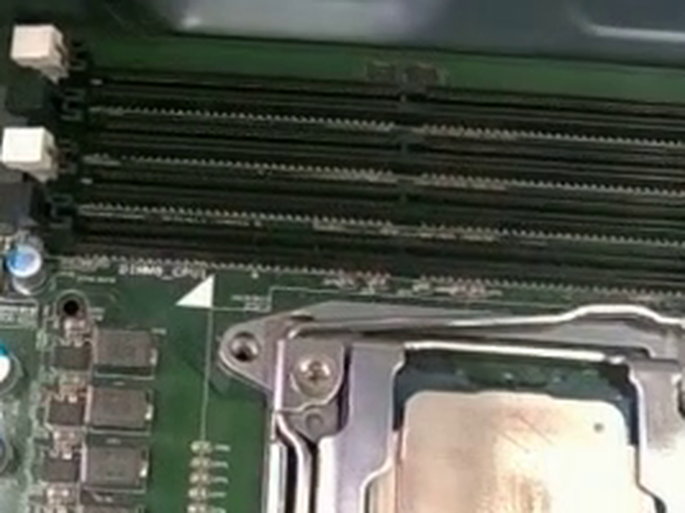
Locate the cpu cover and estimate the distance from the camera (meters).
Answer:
[514,370], 0.186 meters

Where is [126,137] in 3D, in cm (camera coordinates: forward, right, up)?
(18.9, -4.0, 2.2)

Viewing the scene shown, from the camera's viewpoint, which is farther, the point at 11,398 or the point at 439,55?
the point at 439,55

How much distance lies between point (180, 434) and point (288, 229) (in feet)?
0.141

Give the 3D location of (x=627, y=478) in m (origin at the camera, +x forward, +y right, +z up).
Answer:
(0.179, 0.048, -0.038)

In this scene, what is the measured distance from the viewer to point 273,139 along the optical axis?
0.194 metres

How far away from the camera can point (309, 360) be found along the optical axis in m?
0.179

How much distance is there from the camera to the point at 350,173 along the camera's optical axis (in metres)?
0.196

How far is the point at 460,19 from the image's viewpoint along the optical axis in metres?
0.201

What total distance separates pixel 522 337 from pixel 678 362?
0.090ft

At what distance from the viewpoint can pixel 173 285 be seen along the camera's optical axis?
0.185m

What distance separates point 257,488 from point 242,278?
0.039 m

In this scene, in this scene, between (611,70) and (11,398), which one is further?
(611,70)

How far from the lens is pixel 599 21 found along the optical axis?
0.203 meters

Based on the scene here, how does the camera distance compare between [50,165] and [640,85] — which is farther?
[640,85]

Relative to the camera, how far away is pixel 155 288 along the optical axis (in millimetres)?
185

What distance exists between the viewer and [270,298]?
18.7 centimetres
